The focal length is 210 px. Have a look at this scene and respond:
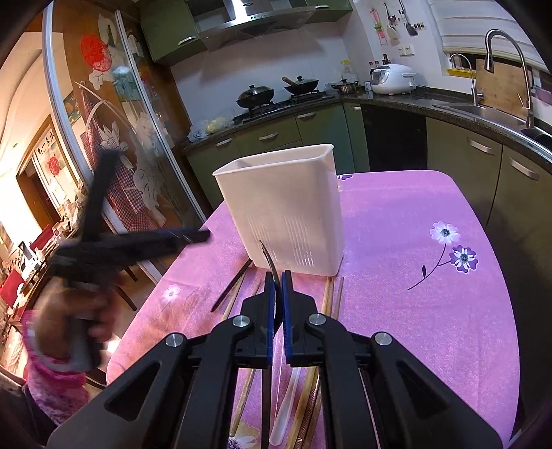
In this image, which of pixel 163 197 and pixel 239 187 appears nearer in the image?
pixel 239 187

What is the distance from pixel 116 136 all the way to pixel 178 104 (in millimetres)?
1189

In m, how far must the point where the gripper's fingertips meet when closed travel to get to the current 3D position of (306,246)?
0.130

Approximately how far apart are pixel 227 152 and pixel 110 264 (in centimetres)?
153.0

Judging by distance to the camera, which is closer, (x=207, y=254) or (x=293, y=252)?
(x=293, y=252)

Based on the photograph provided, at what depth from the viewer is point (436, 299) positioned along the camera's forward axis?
188 mm

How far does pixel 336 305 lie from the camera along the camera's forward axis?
238mm

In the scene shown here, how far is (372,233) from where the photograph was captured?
0.311m

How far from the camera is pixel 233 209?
0.893ft

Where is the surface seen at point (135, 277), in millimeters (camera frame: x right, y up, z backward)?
(-1320, -467, -1684)

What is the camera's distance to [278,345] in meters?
0.218

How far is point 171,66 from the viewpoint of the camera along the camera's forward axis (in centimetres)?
145.3

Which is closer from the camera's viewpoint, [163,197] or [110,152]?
[110,152]

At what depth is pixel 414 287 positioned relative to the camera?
214 millimetres

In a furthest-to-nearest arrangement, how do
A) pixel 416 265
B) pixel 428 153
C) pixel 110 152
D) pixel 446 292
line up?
1. pixel 428 153
2. pixel 416 265
3. pixel 446 292
4. pixel 110 152

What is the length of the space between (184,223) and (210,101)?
127.8cm

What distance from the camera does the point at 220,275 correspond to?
0.347 m

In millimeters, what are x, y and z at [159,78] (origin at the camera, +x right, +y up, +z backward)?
(-1002, 1309, -1322)

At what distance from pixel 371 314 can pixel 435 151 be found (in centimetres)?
86.8

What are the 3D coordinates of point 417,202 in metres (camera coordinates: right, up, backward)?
(0.264, 0.046, -0.326)

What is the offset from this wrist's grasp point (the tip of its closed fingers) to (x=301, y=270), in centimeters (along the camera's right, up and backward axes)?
(3.6, -2.1, -15.7)

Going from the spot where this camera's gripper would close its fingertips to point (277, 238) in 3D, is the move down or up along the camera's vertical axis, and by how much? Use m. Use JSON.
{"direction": "up", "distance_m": 0.024}

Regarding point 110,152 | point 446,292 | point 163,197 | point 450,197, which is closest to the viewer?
point 110,152

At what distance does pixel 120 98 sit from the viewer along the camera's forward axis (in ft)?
2.465

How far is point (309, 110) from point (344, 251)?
56.81 inches

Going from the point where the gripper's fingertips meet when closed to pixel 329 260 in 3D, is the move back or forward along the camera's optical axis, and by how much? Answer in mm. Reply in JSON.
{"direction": "forward", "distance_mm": 122}

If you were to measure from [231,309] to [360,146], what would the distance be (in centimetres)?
155.6
